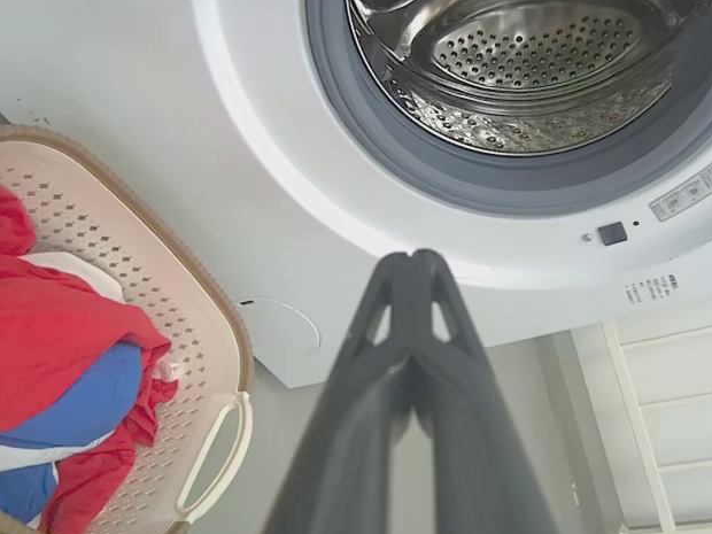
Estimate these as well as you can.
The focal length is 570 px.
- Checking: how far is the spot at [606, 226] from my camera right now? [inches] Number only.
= 19.4
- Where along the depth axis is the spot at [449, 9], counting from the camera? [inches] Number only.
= 30.2
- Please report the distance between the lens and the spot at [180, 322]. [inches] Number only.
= 22.5
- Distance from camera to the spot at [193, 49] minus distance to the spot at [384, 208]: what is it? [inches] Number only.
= -3.4
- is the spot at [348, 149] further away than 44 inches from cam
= No.
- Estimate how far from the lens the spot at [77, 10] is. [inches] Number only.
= 18.1
